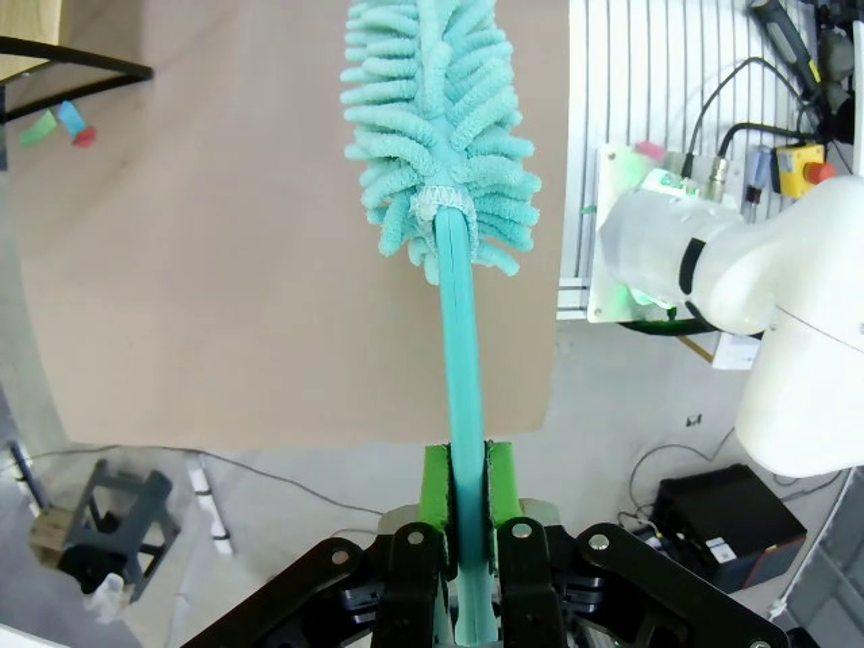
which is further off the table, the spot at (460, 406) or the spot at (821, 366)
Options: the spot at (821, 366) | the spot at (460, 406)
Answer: the spot at (460, 406)
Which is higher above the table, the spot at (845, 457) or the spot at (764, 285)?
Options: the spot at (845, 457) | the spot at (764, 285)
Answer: the spot at (845, 457)
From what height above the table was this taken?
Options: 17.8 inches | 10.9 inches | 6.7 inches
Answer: 17.8 inches
